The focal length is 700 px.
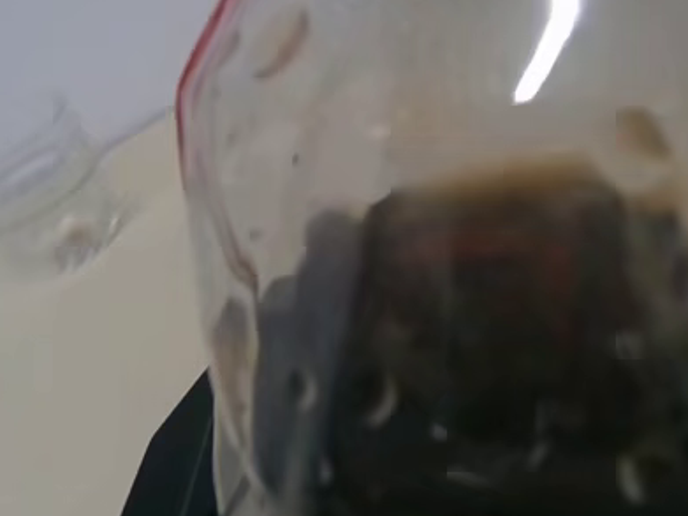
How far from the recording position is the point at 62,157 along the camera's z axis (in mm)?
393

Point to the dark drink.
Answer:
(532,360)

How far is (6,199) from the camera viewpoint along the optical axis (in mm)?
411

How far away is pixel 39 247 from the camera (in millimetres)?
429

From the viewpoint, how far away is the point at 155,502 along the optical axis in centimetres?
6.9
